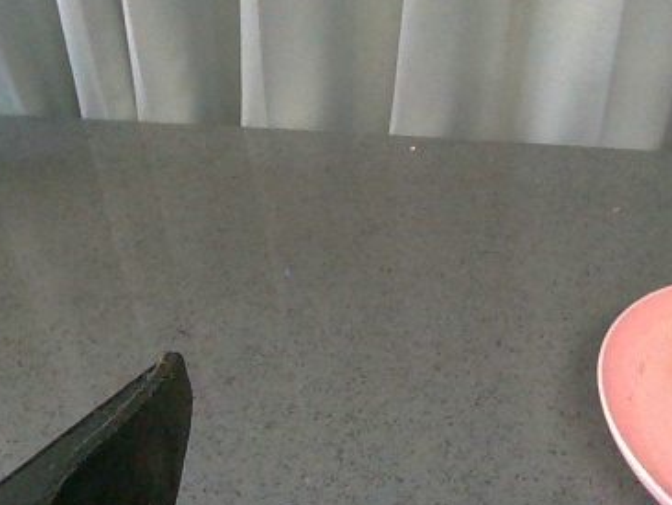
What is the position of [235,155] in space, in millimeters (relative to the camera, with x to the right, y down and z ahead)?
(-96, -95, 726)

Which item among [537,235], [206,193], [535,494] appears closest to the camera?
[535,494]

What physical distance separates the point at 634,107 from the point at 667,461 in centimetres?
40.8

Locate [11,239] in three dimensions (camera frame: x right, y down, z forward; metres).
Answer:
(-0.256, -0.011, 0.609)

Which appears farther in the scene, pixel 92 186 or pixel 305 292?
pixel 92 186

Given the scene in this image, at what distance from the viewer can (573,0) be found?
2.052 ft

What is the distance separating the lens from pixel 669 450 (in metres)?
0.379

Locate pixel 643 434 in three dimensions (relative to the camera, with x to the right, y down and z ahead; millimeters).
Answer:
(168, 100, 388)

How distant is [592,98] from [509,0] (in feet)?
0.396

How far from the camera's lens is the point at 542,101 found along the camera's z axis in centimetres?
69.4

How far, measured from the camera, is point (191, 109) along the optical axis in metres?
0.780

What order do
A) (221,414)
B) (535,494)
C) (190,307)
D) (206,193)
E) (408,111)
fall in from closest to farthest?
(535,494) < (221,414) < (190,307) < (206,193) < (408,111)

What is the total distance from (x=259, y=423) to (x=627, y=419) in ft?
0.671

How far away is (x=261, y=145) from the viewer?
0.745 m

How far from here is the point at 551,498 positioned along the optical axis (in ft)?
1.192

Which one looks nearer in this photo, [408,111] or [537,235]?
[537,235]

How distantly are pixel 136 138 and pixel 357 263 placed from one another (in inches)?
13.10

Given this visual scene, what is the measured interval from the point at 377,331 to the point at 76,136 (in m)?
0.452

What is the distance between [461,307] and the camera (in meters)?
0.498

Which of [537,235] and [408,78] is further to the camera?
[408,78]

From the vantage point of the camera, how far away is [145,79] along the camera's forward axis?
2.462ft

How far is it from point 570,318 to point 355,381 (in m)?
0.153

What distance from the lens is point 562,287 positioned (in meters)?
0.511
